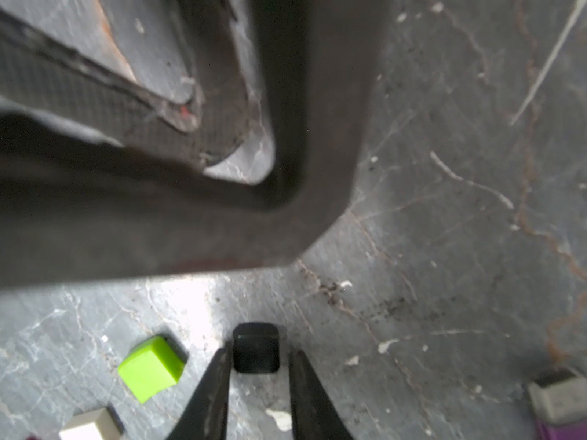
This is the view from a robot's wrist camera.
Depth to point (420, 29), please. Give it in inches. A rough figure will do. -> ~3 inches.
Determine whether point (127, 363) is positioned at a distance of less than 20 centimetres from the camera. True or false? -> True.
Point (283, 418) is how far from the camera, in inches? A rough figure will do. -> ~4 inches.
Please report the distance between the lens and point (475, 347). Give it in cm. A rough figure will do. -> ~10 centimetres.
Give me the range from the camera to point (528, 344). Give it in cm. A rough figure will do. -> ~10 centimetres.
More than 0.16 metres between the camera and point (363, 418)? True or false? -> False.
